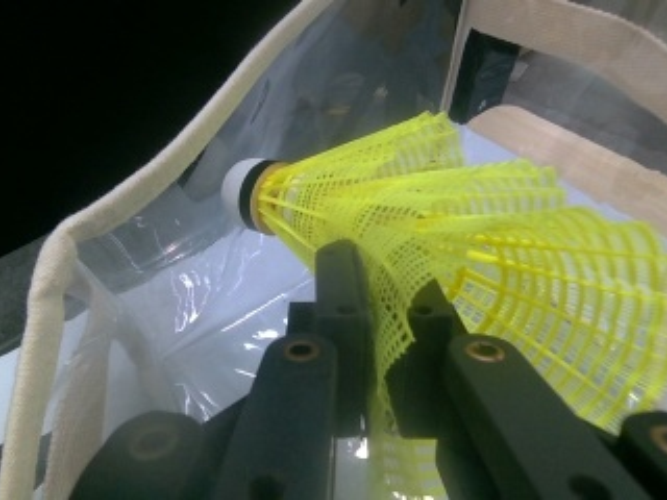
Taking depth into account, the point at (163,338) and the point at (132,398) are 1.8 inches apart.
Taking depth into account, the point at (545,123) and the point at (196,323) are 15.4 inches apart.
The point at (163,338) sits 12.0 inches from the camera.
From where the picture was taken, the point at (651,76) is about 7.3 inches away.
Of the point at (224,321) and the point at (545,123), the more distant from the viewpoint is the point at (545,123).
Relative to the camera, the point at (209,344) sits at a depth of 11.8 inches.
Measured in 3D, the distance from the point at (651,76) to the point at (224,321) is 10.6 inches.
